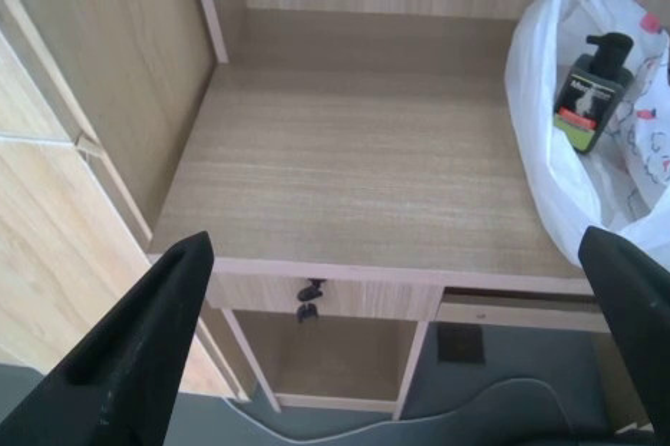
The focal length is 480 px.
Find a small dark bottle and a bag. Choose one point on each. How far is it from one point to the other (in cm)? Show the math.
Small dark bottle: at (597, 83), depth: about 50.4 cm
Bag: at (626, 188), depth: about 53.9 cm
Gap across the image: about 11.8 cm
Depth gap = 53.9 - 50.4 = 3.5 cm
Straight-line distance = sqrt(gap across the image^2 + depth gap^2) = sqrt(11.8^2 + 3.5^2) = 12.3 cm
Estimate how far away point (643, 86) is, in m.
0.538
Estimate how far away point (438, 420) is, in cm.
110.2
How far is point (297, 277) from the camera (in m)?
0.526
